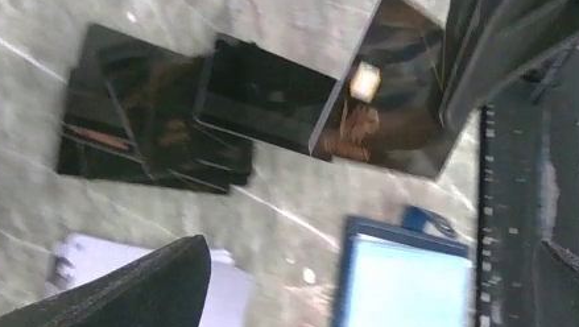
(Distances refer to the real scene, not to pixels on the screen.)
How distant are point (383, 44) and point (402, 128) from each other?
0.108 feet

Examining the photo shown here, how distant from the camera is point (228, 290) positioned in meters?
0.309

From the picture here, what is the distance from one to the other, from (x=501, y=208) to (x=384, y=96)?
0.276 metres

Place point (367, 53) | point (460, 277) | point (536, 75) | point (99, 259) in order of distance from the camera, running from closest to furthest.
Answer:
point (367, 53)
point (99, 259)
point (460, 277)
point (536, 75)

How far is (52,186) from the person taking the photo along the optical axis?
290mm

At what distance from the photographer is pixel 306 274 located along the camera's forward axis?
339 mm

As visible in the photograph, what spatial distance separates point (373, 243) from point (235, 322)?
0.098m

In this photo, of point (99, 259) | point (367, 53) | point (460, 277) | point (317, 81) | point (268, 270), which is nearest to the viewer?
point (367, 53)

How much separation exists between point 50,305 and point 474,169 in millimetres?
357

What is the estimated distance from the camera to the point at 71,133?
29.0 centimetres

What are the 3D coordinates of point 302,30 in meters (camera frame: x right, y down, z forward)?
(0.010, -0.083, 0.366)

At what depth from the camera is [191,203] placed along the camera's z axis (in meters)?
0.317

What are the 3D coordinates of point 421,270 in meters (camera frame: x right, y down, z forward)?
(0.087, 0.071, 0.364)

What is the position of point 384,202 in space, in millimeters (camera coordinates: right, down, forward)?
(64, 26, 372)

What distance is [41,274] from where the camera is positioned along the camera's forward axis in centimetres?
28.2

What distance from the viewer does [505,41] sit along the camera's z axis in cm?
19.8

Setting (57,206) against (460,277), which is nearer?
(57,206)

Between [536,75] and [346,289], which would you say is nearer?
[346,289]

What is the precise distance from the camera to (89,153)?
0.956ft

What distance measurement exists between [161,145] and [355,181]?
12.4 centimetres

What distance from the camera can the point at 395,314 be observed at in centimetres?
35.0

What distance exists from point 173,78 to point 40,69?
0.197 ft

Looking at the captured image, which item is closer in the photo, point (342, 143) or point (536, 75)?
point (342, 143)
